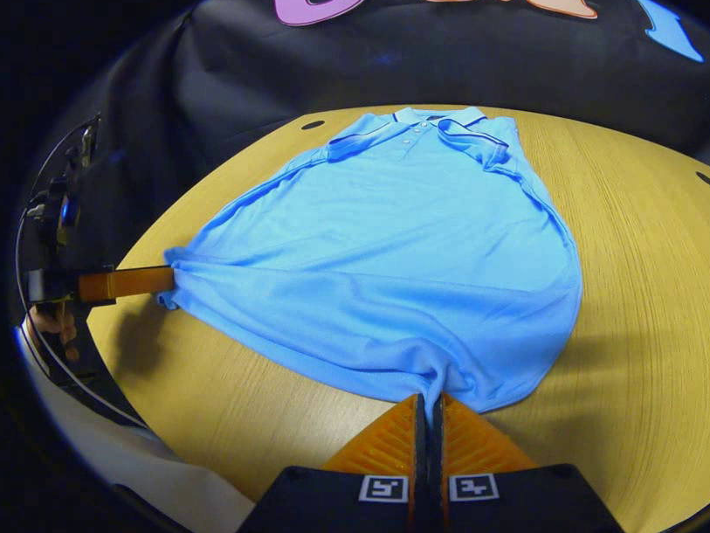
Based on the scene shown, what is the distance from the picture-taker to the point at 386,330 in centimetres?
16.5

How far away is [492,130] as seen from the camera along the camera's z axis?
0.350m

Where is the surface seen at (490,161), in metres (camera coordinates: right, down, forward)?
(0.139, -0.134, 0.260)

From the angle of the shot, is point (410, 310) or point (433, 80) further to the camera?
point (433, 80)

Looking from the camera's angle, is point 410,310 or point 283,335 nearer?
point 410,310

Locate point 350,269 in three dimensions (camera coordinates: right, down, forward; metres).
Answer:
(-0.004, 0.003, 0.214)

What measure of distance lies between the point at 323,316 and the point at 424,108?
1.804ft

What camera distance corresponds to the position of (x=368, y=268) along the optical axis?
210mm

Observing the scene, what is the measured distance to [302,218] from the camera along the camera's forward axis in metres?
0.286

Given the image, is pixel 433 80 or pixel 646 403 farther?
pixel 433 80

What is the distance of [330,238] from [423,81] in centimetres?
52.1

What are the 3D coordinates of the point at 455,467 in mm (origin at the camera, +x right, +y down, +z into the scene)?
(29, 78, 68)

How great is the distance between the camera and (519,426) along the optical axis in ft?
0.343

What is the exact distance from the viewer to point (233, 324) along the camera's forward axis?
0.700 feet

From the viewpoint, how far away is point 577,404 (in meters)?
0.098

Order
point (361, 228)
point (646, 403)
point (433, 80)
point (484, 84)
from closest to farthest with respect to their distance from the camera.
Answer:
1. point (646, 403)
2. point (361, 228)
3. point (484, 84)
4. point (433, 80)

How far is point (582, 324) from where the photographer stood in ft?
0.418

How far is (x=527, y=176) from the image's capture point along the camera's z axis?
0.748 ft

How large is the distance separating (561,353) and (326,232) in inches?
8.58

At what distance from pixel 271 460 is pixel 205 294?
17.4 centimetres

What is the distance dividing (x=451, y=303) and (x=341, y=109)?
693 millimetres

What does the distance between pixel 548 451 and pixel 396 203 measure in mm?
256

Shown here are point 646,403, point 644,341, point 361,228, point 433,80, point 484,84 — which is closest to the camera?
point 646,403
